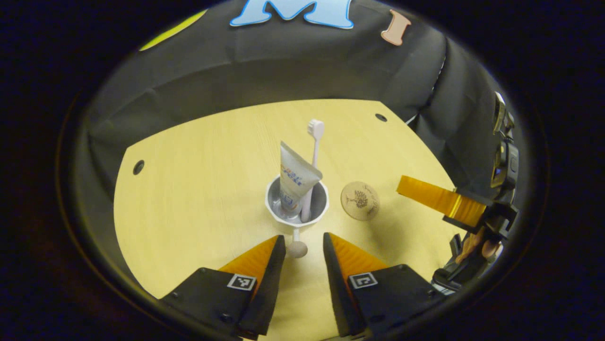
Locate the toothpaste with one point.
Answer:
(294, 179)

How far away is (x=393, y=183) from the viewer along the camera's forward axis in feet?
1.196

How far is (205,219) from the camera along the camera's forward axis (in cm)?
24.1

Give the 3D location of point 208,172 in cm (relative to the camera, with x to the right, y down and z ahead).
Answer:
(-22.2, 0.0, 30.4)

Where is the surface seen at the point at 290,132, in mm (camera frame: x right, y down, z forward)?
(-33, -129, 414)

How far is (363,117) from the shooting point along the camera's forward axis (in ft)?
1.721

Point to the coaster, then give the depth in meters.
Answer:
(360, 201), 0.320 meters

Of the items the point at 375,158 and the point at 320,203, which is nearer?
the point at 320,203

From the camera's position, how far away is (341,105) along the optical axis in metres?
0.554

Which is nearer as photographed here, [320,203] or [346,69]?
[320,203]

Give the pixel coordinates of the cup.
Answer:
(293, 222)

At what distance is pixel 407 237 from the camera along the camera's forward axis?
0.909 feet

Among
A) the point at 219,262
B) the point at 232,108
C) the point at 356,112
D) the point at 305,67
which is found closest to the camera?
the point at 219,262

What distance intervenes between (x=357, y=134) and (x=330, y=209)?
300mm

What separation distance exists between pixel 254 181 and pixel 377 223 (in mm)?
297

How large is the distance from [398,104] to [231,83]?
32.16 inches

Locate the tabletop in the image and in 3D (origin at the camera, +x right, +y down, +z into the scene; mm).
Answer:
(189, 199), at (-250, 69, 257)

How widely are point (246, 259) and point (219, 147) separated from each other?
348 millimetres

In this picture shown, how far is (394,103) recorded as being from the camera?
0.626m

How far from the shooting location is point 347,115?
1.678ft

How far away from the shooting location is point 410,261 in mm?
238
